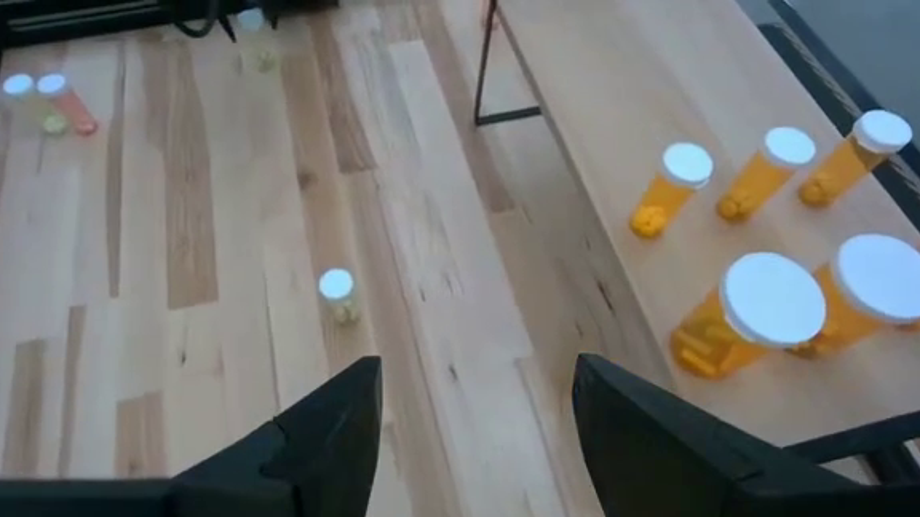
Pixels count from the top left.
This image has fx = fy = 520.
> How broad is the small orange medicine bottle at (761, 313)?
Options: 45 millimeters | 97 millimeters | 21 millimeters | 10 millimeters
45 millimeters
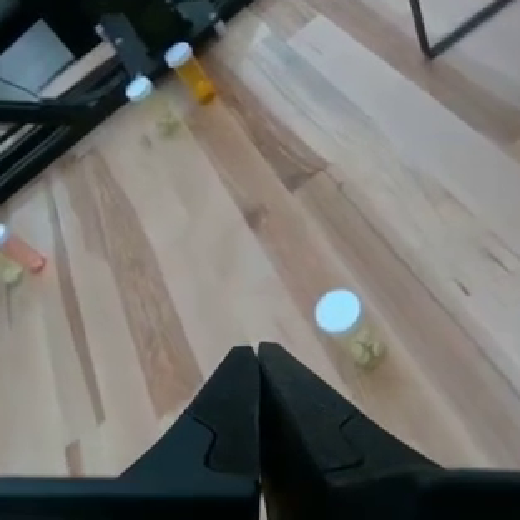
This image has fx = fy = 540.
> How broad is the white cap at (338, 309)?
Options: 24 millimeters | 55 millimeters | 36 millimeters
24 millimeters
